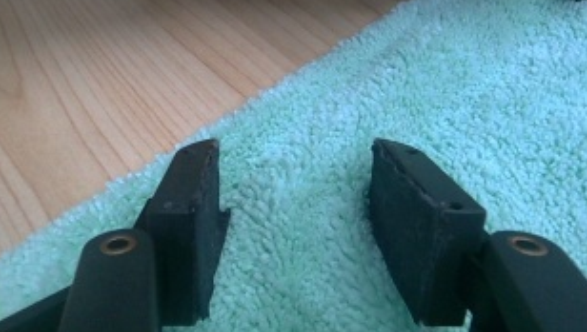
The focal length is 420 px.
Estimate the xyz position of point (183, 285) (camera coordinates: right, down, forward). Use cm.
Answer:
(-1.9, 2.1, 7.2)

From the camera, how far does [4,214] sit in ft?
0.353

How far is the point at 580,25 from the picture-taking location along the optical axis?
14.1cm

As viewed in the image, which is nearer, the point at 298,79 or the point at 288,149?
the point at 288,149

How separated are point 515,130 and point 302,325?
7.4 centimetres

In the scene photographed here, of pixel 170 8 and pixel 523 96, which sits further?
pixel 170 8

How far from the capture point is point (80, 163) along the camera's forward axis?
0.117 metres

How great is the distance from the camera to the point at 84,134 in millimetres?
122

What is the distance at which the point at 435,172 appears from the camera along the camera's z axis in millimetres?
83

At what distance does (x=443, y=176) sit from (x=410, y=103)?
1.58 inches

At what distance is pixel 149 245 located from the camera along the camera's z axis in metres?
0.065

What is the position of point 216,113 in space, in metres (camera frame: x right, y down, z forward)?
(-0.024, -0.016, 0.128)

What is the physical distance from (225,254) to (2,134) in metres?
0.086

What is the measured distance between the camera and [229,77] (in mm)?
136

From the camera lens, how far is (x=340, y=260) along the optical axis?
90mm

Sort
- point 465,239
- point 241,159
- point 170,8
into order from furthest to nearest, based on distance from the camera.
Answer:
point 170,8 → point 241,159 → point 465,239

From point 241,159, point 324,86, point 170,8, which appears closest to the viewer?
point 241,159

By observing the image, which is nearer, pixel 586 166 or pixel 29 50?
pixel 586 166

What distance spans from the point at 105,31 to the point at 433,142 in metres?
0.118

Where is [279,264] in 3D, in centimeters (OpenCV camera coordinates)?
(-0.3, 2.1, 8.9)

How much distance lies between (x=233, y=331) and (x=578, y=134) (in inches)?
3.83

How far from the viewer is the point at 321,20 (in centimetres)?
15.2

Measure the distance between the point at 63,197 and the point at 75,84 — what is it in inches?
1.64
